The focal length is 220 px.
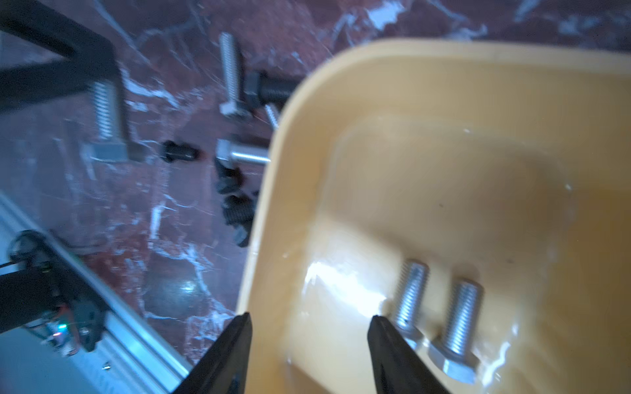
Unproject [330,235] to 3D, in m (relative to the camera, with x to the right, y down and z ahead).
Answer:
(0.017, 0.026, 0.165)

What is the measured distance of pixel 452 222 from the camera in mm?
138

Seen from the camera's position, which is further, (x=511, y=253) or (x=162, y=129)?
(x=162, y=129)

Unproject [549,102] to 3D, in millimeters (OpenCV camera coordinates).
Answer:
(95, -35, 87)

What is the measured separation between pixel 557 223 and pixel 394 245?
0.276 feet

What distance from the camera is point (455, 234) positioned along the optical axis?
13.8 centimetres

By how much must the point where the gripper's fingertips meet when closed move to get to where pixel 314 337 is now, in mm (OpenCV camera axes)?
(4, 53, 81)

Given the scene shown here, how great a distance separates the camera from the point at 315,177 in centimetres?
15.1

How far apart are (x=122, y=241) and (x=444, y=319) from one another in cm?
32.8

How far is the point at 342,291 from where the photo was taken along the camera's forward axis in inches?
6.50

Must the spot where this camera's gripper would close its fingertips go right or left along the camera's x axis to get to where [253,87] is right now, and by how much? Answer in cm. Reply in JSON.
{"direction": "left", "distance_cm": 4.0}

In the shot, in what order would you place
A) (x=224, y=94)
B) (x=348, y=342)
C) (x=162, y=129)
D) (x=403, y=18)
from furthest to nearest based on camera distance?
(x=162, y=129)
(x=224, y=94)
(x=348, y=342)
(x=403, y=18)

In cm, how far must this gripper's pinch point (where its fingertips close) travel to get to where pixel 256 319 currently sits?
5.2

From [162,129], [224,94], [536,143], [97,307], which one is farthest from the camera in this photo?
[97,307]

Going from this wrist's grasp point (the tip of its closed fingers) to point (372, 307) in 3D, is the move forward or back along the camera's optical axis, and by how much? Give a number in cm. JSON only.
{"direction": "forward", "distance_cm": 6.3}

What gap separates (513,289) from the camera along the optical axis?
0.130 m

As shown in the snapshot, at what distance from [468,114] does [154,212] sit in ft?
0.926

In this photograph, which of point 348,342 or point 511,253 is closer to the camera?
point 511,253

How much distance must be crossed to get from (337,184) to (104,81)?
14.3 centimetres

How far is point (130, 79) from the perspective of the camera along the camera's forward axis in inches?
9.32

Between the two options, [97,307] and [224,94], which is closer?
[224,94]

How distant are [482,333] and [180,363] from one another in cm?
27.8

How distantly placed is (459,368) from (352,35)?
204 millimetres

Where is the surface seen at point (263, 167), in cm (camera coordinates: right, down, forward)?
(-3.8, -2.4, 18.8)

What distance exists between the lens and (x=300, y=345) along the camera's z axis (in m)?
0.181

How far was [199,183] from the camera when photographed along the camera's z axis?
0.213 meters

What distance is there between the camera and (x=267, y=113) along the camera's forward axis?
0.181 meters
